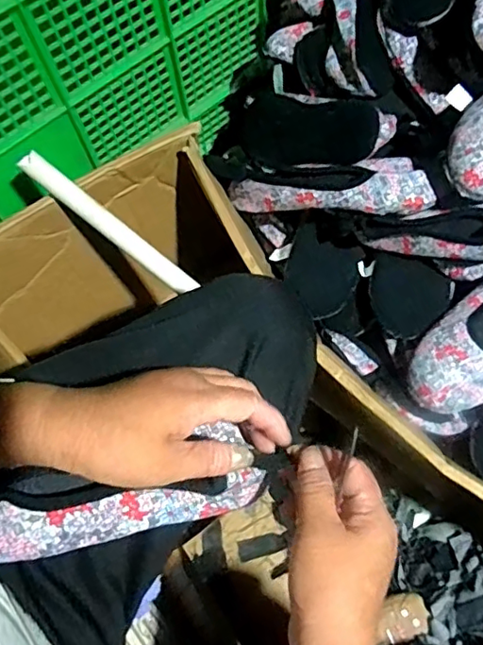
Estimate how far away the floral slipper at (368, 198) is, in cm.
65.7
